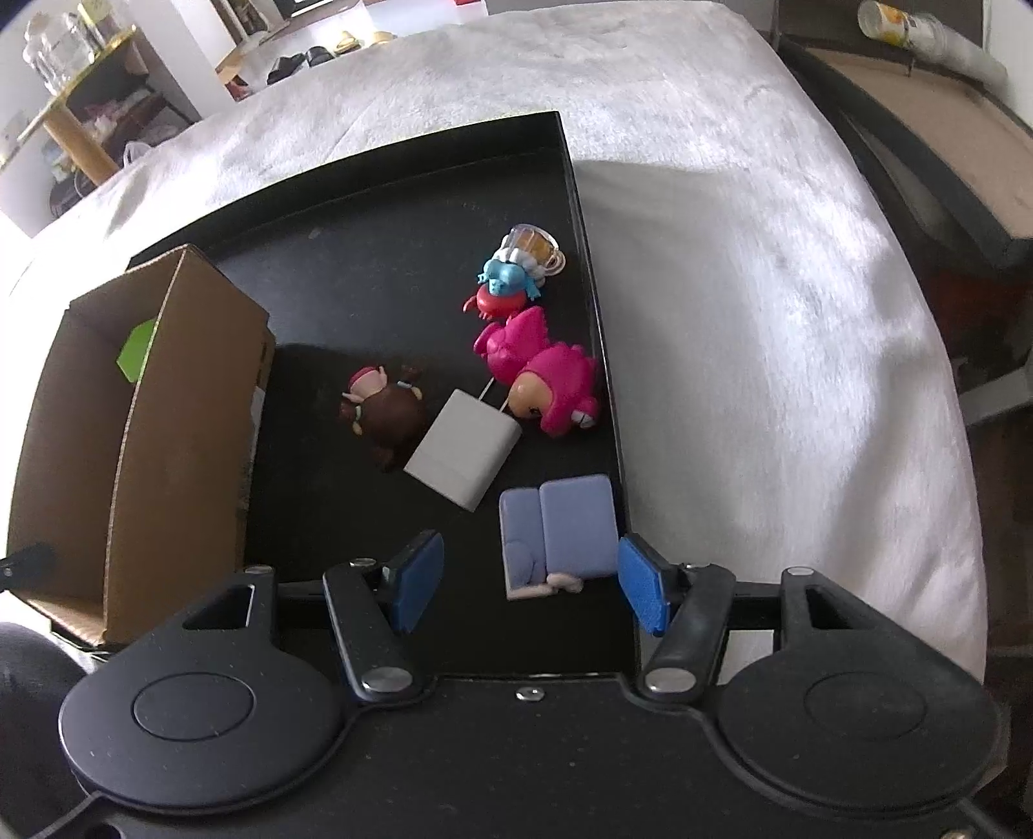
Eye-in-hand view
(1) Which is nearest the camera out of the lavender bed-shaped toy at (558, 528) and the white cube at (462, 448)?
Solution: The lavender bed-shaped toy.
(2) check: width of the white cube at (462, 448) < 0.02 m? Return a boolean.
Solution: False
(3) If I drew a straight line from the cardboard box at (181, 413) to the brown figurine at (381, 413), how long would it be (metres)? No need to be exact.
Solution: 0.10 m.
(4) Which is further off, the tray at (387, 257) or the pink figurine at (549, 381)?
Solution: The tray.
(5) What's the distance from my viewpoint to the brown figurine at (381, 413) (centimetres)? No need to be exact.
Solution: 22 cm.
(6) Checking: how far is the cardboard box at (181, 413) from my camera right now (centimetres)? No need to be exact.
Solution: 19 cm.
